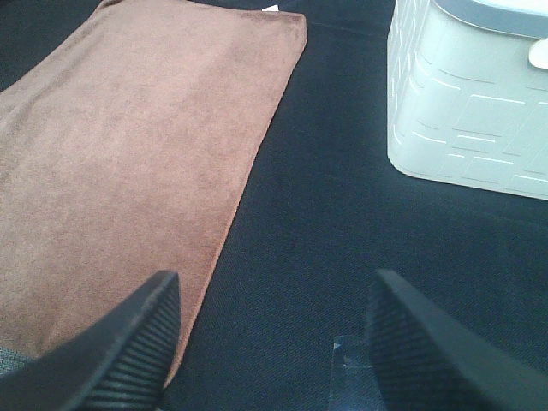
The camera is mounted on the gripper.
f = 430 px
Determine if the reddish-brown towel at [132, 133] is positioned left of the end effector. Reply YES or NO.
YES
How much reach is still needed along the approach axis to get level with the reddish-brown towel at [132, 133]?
About 40 cm.
